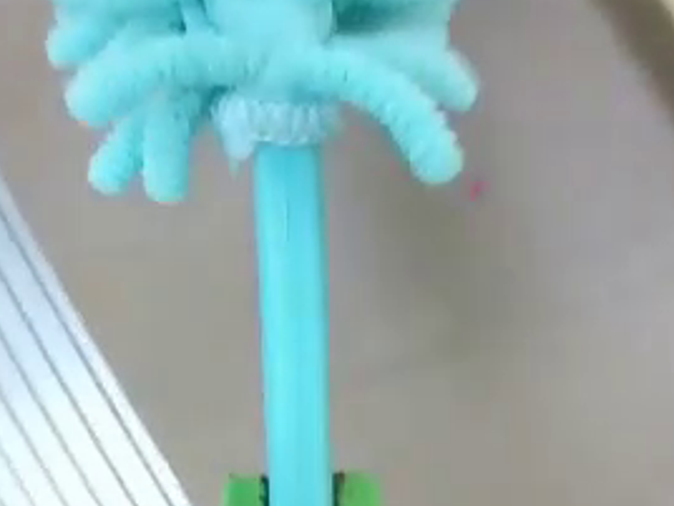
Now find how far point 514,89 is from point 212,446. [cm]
Looks like 30.9 centimetres.
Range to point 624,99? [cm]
Roughly 56.1 centimetres.
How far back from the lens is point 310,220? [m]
The depth is 0.120 metres.
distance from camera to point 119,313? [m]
Close to 0.606 metres.
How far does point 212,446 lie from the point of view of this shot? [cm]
Point 212,446 sits about 60.0 centimetres away.
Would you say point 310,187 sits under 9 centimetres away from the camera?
no
